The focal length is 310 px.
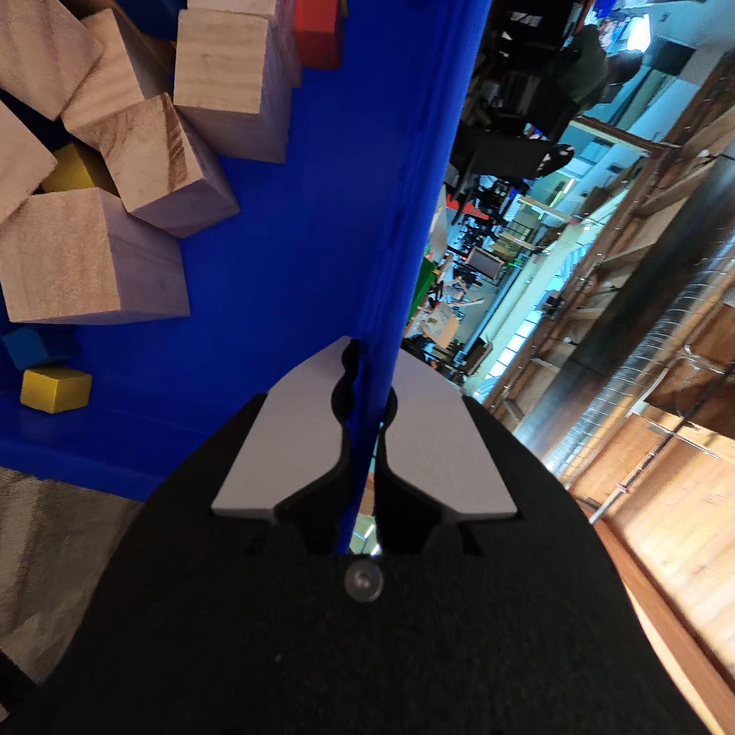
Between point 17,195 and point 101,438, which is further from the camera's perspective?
point 101,438

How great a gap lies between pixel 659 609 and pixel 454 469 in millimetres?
3369

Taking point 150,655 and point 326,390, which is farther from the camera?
point 326,390

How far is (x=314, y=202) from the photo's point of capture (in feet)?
0.55

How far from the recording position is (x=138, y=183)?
132 millimetres

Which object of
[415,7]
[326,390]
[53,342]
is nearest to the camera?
[326,390]

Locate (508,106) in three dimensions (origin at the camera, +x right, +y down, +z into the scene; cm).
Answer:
(123.5, -228.7, 270.8)

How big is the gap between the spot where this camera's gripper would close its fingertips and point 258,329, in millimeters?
74

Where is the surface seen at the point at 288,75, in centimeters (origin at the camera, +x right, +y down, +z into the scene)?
(-3.8, -14.0, 14.8)

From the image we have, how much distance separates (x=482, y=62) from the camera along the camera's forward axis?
8.812ft

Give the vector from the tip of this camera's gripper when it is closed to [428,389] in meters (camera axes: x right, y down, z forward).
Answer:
(0.020, 0.017, -0.046)

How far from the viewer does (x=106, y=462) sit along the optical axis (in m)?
0.15

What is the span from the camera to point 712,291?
101.72 inches

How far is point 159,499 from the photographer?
0.07 m

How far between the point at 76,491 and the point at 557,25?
13.804 feet

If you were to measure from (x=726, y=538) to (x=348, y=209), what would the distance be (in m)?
3.49

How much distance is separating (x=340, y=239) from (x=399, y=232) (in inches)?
3.59

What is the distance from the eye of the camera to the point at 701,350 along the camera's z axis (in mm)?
2964

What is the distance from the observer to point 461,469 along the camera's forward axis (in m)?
0.07

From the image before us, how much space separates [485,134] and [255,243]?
1.83 m

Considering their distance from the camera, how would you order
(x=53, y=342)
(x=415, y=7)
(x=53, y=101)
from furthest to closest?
(x=53, y=342) → (x=415, y=7) → (x=53, y=101)

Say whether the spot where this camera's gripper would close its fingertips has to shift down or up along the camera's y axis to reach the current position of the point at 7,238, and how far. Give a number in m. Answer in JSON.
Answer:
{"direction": "up", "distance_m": 0.044}

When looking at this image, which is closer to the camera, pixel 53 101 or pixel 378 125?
pixel 53 101

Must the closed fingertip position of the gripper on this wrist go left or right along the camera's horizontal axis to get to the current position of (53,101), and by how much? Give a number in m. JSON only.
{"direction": "left", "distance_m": 0.123}

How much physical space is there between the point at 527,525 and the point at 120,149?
0.20m

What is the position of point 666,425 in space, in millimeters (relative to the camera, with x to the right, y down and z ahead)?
(2619, 508, 2703)

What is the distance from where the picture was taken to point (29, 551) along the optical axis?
1.30 meters
